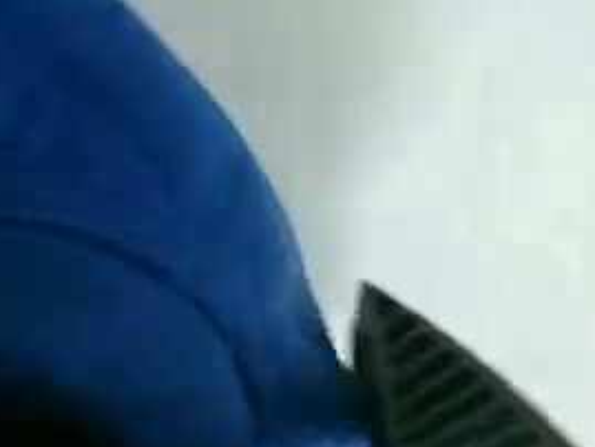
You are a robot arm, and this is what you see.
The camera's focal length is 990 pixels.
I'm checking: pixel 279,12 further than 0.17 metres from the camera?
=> No
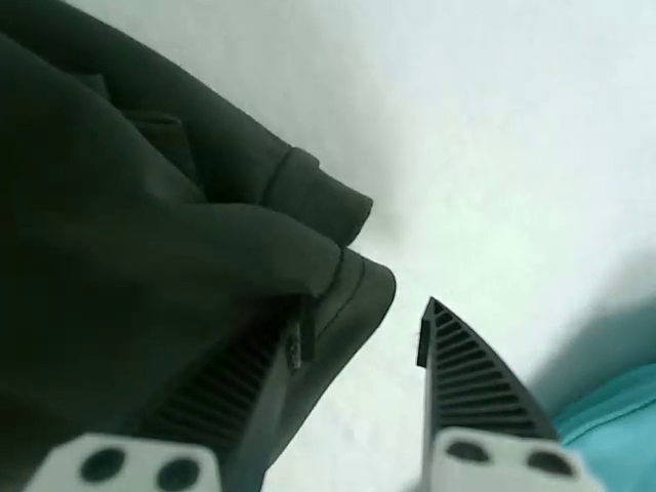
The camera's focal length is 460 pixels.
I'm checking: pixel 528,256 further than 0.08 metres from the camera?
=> Yes
